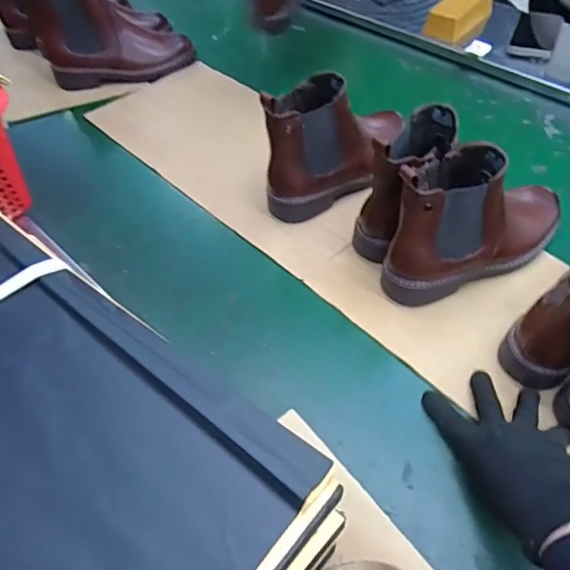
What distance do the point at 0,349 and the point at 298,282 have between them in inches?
12.99

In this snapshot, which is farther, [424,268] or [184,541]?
[424,268]

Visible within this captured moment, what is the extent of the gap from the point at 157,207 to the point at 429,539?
0.53m

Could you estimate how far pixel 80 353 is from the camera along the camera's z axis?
32.9cm

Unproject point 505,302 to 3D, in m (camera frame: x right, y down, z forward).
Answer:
(0.249, 0.020, 0.529)

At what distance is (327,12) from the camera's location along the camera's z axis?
793 mm

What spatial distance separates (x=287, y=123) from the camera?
55.3cm

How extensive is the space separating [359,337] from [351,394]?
0.227 ft

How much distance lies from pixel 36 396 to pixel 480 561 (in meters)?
0.37

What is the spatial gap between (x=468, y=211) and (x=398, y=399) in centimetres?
20.5

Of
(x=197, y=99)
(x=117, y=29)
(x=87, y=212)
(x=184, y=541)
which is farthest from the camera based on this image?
(x=197, y=99)

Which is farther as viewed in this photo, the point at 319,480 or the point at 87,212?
the point at 87,212

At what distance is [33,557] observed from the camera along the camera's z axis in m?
0.26

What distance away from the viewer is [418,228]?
1.580 feet

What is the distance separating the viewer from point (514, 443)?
15.05 inches

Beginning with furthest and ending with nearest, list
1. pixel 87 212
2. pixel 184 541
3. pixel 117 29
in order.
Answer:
pixel 117 29 > pixel 87 212 > pixel 184 541

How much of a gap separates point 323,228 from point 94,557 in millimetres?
472

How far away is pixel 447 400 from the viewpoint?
468mm

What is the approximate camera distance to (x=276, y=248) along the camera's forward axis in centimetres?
62.2

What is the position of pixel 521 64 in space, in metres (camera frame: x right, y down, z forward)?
(0.423, -0.394, 0.845)

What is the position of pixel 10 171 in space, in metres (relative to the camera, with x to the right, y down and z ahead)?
(-0.337, -0.140, 0.598)

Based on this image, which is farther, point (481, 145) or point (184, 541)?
point (481, 145)

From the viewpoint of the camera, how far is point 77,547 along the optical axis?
0.852 ft
